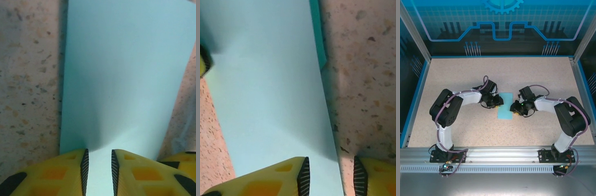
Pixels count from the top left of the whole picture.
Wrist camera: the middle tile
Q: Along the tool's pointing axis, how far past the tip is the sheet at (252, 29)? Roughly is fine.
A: Still 0.03 m.
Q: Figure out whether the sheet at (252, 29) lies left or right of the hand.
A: The sheet at (252, 29)? left.
